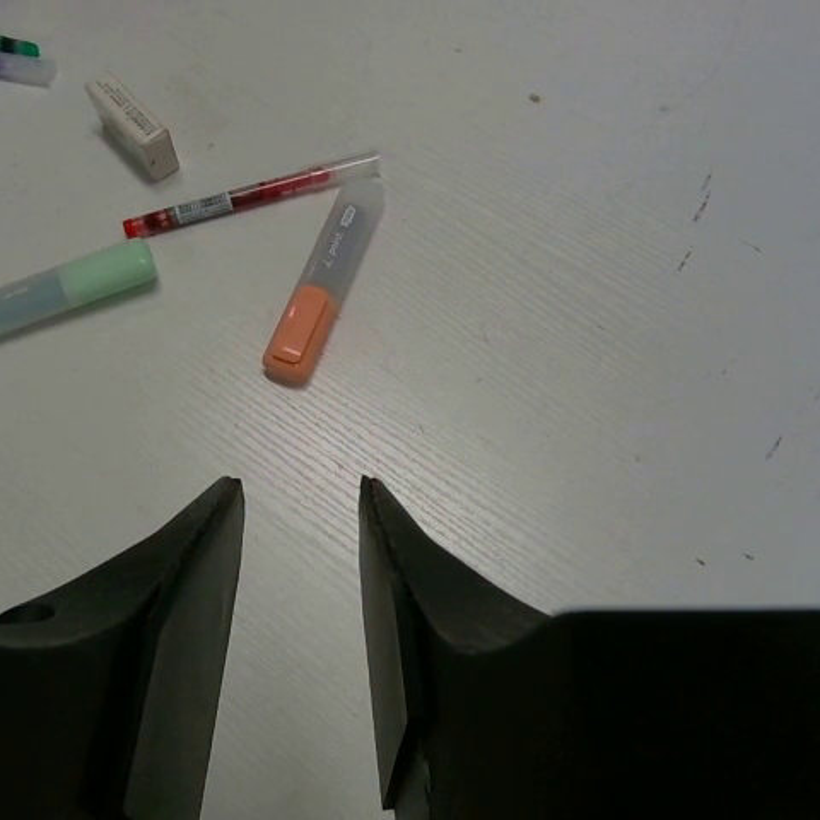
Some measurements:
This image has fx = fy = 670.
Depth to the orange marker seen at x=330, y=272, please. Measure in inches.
Roughly 13.0 in.

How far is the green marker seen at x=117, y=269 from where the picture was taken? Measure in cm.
Roughly 33.0 cm.

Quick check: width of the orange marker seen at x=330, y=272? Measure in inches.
Roughly 0.9 in.

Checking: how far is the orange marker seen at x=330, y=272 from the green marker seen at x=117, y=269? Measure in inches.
Roughly 4.2 in.

